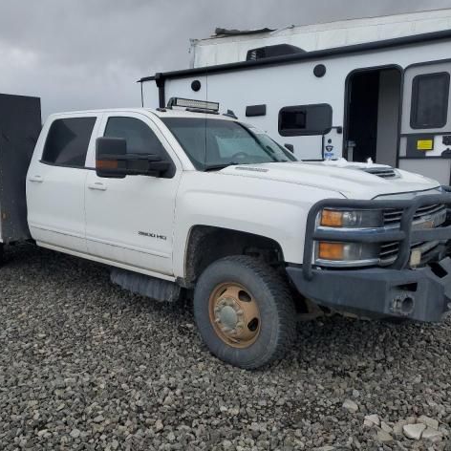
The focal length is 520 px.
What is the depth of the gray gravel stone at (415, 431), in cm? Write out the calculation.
Endpoints: (402, 427), (425, 427)
Real size ≈ 13.1 cm
Size in the image = 425 - 402 = 23 px
Distance = focal length × real size / size in the image = 520 × 13.1 / 23 = 296.2 cm
